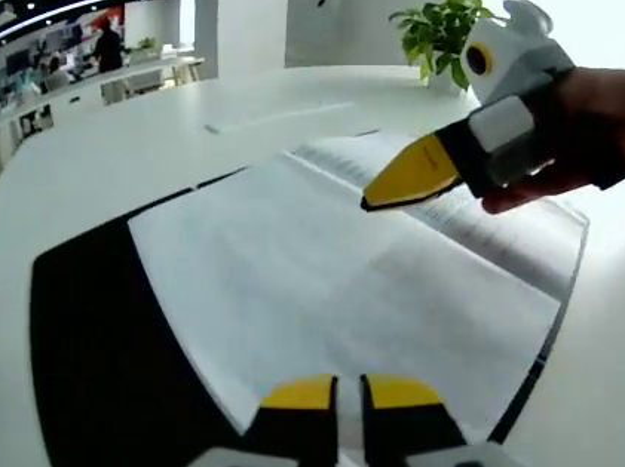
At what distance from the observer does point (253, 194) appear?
0.273 meters

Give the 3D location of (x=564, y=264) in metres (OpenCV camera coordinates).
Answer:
(0.197, 0.026, 0.186)

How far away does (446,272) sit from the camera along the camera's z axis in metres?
0.188

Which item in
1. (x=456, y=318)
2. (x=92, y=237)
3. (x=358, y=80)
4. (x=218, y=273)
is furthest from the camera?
(x=358, y=80)

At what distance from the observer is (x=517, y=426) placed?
4.14 inches

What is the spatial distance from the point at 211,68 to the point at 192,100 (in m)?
2.252

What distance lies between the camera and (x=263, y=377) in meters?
0.138

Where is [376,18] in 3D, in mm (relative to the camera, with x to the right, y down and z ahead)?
(559, -2095, 2464)

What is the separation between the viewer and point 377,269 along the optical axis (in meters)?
0.195

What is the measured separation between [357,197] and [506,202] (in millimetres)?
123

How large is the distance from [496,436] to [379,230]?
159 mm

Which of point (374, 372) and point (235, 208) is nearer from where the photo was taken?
point (374, 372)

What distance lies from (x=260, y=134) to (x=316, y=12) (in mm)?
3253

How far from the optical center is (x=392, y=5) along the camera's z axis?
2.280 meters

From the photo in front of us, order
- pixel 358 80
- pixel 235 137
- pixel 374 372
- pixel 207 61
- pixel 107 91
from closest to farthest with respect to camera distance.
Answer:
pixel 374 372 → pixel 235 137 → pixel 358 80 → pixel 207 61 → pixel 107 91

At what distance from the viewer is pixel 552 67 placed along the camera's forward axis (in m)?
0.129

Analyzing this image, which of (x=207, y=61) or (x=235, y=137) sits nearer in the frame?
(x=235, y=137)

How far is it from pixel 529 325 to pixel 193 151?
15.58 inches

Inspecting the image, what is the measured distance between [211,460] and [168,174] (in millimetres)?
328

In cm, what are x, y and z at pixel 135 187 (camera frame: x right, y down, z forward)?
(-19.5, -4.9, 30.1)

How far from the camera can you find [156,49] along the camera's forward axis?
344.0cm

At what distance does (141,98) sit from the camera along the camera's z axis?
746 mm

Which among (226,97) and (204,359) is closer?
(204,359)
